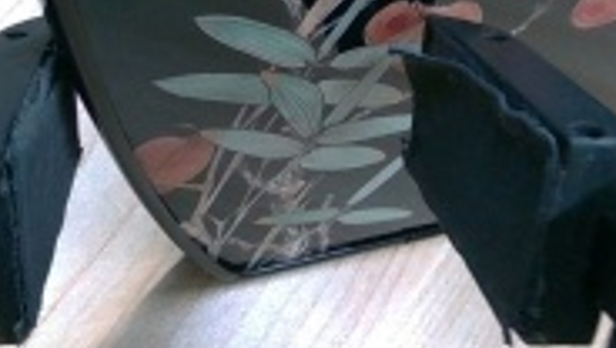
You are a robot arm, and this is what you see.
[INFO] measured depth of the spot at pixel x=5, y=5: 0.162 metres
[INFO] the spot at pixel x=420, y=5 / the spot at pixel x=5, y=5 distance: 0.110 metres
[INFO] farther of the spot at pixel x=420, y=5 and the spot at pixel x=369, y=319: the spot at pixel x=369, y=319
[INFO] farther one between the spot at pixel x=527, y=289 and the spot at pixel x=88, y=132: the spot at pixel x=88, y=132
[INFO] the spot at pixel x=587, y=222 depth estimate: 0.082 metres
